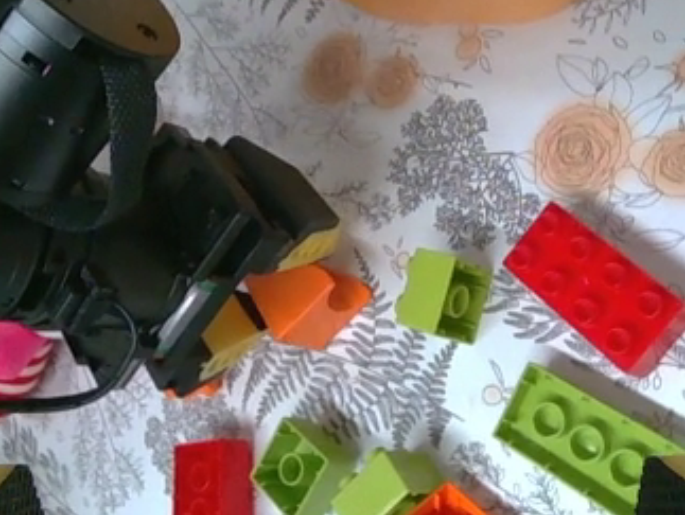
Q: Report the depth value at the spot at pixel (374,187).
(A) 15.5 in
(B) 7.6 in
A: (A) 15.5 in
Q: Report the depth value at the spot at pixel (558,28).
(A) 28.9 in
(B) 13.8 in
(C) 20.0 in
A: (B) 13.8 in
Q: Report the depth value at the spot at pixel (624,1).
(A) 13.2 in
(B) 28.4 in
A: (A) 13.2 in
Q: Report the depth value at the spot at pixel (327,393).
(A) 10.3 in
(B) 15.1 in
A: (B) 15.1 in
